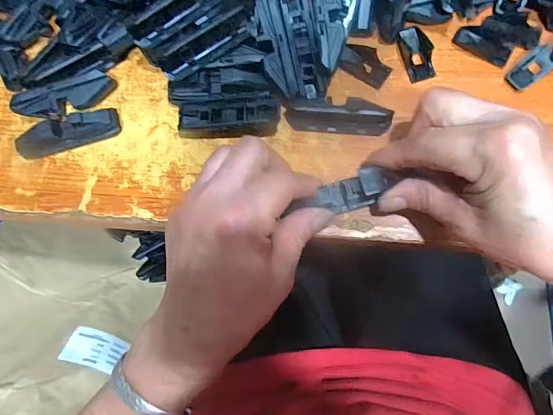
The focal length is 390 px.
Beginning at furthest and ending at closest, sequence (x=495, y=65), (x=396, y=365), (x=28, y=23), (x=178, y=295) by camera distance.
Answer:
(x=396, y=365), (x=28, y=23), (x=495, y=65), (x=178, y=295)

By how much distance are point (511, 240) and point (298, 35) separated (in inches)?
7.36

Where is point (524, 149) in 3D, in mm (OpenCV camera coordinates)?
(119, -28, 180)

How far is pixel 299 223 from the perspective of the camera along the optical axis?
0.792ft

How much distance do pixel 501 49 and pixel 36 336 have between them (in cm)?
70.2

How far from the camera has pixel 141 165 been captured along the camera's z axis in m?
0.288

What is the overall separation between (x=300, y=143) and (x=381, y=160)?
0.067 metres

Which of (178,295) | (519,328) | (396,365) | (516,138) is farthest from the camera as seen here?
(519,328)

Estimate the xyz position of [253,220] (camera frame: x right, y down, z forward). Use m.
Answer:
(-0.012, 0.007, 0.201)

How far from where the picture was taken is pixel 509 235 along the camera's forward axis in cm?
19.2

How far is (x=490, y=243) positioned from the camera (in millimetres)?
201

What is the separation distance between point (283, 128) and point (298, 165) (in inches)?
1.23

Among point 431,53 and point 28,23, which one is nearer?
point 431,53

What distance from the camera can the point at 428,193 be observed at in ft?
0.749

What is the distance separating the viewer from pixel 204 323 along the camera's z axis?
8.15 inches

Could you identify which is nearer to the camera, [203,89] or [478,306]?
[203,89]

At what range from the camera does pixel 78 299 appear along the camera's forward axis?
676 millimetres

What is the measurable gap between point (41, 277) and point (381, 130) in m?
0.620

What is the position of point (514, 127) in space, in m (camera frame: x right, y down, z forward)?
(0.114, -0.038, 0.181)

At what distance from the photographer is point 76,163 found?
0.294 metres

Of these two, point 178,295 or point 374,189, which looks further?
point 374,189

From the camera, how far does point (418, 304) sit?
0.444 metres

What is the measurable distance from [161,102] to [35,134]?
0.294 feet
